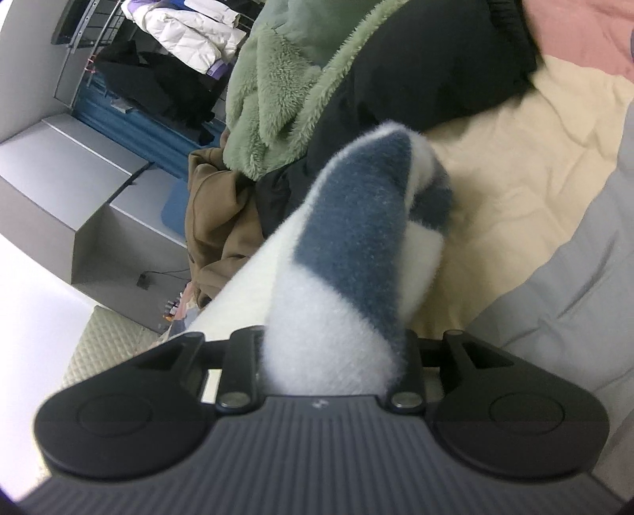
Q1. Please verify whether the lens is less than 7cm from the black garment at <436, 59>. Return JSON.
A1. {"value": false}

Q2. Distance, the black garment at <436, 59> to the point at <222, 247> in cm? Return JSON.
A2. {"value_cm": 47.4}

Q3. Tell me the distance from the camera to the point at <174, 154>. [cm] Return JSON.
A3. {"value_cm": 218.8}

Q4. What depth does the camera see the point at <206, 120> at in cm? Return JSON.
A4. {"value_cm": 143.2}

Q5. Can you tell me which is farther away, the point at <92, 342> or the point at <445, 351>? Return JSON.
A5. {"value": "point at <92, 342>"}

